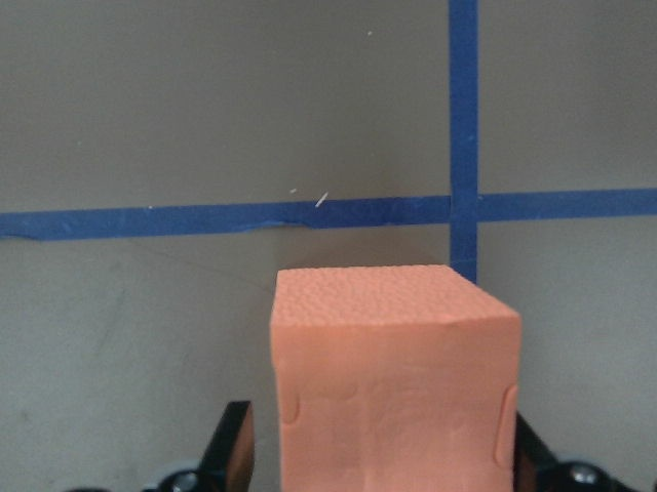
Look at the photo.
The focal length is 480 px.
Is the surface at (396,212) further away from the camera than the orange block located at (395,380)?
Yes

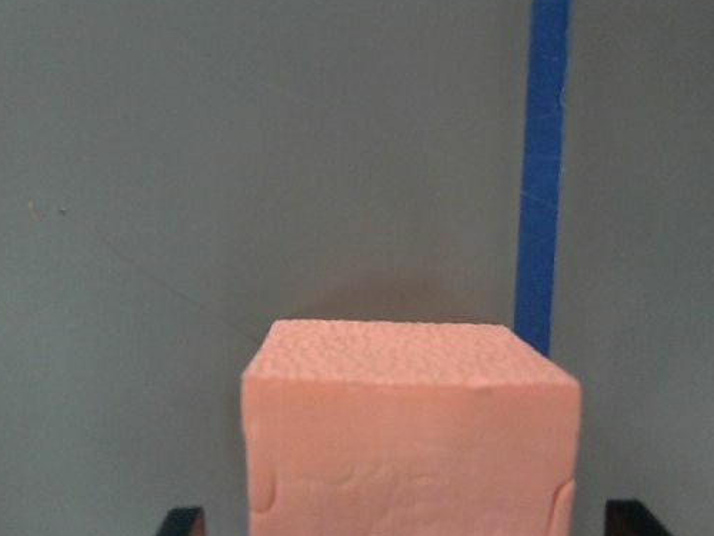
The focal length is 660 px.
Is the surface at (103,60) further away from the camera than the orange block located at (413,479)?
Yes

